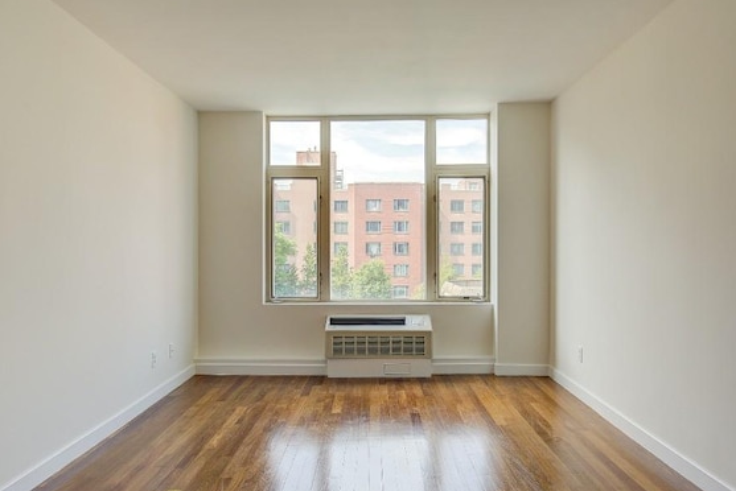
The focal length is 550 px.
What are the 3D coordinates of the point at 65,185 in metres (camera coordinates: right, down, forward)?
(-1.68, -0.33, 3.04)

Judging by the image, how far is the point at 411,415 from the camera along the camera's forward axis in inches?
154

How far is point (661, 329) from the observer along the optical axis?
123 inches

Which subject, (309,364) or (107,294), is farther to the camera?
(309,364)

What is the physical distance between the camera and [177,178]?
188 inches

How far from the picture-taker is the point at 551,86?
15.0ft

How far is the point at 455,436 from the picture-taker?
344 cm

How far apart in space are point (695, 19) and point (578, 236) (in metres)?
1.93

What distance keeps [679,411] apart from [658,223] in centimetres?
103

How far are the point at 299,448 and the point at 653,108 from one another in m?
2.87

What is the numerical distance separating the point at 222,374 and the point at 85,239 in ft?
7.73

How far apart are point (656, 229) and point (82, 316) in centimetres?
337

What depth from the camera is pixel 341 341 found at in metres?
5.07

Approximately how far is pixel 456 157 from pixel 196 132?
253 cm

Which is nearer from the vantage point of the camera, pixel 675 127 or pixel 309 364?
pixel 675 127

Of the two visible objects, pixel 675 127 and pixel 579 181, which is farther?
pixel 579 181

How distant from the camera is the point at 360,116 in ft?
17.9

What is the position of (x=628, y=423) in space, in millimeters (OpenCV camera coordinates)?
(1636, 1118, 3470)

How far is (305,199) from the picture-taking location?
5.45 m

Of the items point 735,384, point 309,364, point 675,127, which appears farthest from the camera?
point 309,364

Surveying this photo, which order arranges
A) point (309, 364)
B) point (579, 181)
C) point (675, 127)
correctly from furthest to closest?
point (309, 364) > point (579, 181) > point (675, 127)

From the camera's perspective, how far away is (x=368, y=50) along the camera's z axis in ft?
12.1

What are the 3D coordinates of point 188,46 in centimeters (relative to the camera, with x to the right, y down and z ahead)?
(-118, -130, 360)
